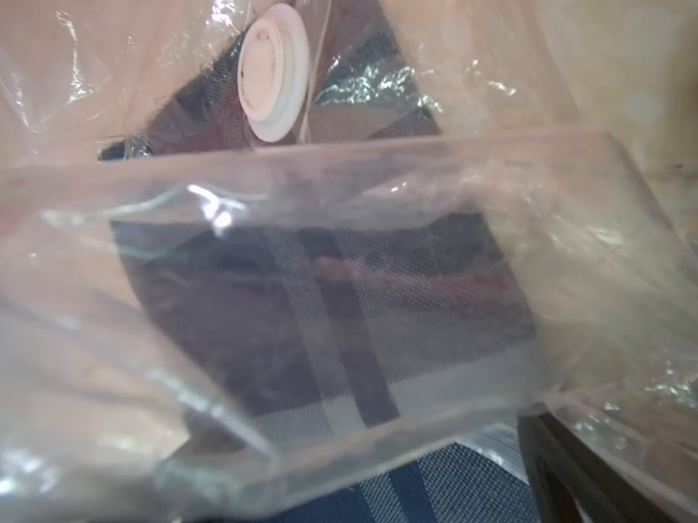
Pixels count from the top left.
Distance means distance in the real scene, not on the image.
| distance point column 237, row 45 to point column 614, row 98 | 21 centimeters |
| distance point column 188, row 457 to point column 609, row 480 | 10 centimeters |
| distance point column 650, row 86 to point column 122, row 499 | 42 centimeters |
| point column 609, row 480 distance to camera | 6 centimeters |
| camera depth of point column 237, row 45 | 18 centimeters |
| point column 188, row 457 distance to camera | 7 centimeters |
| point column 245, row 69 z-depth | 18 centimeters |
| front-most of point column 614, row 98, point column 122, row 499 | Point column 614, row 98 |
